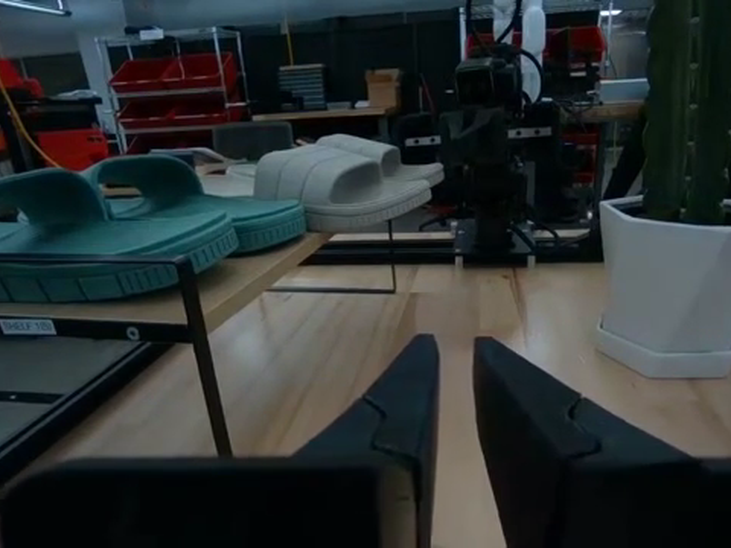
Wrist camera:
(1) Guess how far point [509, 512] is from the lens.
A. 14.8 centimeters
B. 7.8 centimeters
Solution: B. 7.8 centimeters
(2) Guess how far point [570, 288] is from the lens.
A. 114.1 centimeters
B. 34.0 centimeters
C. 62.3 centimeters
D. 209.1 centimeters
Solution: C. 62.3 centimeters
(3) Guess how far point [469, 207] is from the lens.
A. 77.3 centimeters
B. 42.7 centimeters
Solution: A. 77.3 centimeters
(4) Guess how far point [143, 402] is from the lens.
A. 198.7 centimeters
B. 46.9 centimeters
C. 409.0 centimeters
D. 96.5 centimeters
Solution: B. 46.9 centimeters
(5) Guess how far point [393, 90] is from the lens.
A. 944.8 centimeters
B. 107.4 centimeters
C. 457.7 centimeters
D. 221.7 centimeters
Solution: C. 457.7 centimeters
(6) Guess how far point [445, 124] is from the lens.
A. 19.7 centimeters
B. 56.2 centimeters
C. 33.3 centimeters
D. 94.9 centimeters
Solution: B. 56.2 centimeters
